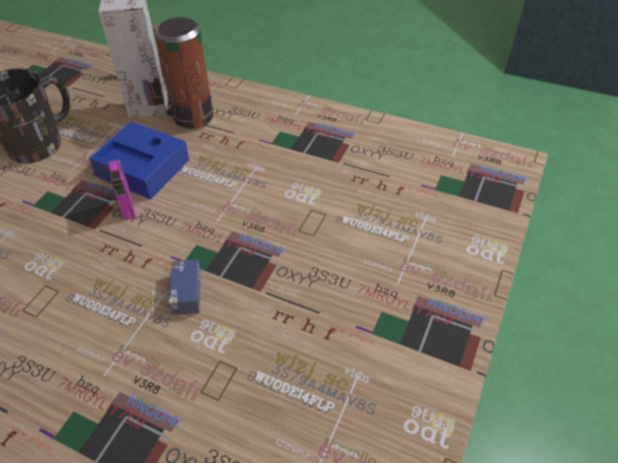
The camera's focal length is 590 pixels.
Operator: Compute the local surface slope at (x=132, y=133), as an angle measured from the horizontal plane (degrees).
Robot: 0°
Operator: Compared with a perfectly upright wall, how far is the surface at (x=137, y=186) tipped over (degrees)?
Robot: 0°
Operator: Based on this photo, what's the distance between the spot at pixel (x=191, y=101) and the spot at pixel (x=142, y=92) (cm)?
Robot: 8 cm
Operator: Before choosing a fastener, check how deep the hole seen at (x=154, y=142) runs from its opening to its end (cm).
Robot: 1 cm
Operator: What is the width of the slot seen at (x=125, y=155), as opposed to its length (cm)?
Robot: 3 cm
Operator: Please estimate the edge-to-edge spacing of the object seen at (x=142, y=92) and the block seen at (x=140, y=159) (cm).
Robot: 5 cm
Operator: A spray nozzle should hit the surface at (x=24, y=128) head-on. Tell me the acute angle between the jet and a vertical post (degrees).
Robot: 87°
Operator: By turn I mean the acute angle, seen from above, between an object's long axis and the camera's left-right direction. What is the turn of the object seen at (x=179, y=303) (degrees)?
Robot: 84°
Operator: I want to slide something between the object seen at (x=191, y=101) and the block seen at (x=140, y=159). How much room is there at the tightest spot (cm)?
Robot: 4 cm
